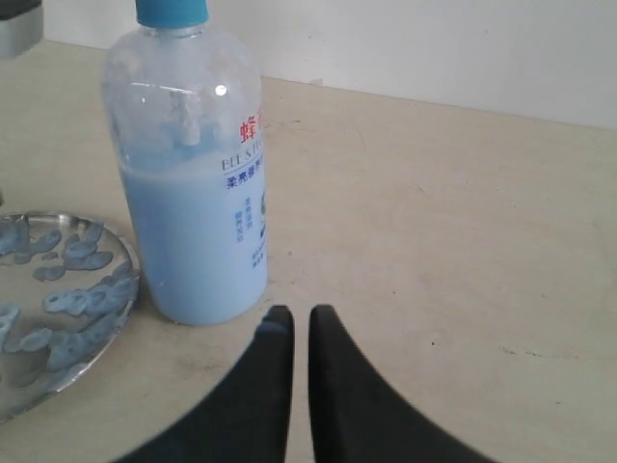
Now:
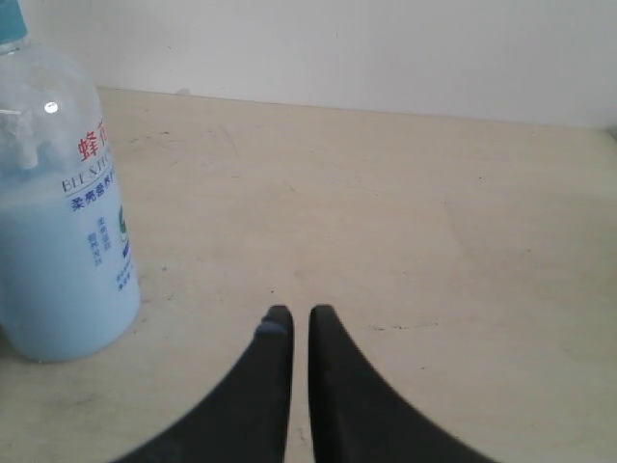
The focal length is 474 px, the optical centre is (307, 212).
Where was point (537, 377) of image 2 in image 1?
out of view
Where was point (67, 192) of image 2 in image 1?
[225, 171]
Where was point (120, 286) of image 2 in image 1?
[254, 264]
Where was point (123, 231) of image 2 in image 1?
[263, 213]
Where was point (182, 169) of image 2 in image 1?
[311, 158]
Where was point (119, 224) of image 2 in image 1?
[260, 205]
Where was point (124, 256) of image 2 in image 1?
[261, 236]
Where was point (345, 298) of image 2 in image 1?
[472, 312]
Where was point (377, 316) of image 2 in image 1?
[507, 337]
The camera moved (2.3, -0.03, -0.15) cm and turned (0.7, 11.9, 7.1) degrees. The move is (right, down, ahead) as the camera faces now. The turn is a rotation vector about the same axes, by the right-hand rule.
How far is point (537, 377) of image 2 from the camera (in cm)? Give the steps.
Match in image 1: out of view, so can't triangulate
Depth ~ 29.7 cm
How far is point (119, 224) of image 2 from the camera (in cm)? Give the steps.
Match in image 1: (260, 205)
Lens distortion: small
With the camera's turn undone = (260, 205) rotated by (-0.7, -11.9, -7.1) degrees = (157, 223)
Disparity in x = 157 - 119 = 38 px
Pixels from centre = 157 - 307 = -150 px
Depth = (focal length * move right - pixels from centre * move ahead) / disparity = (474 * 2.3 - (-150) * (-0.15)) / 38 = (1090.2 - 22.5) / 38 = 1067.7 / 38 = 28.1 cm
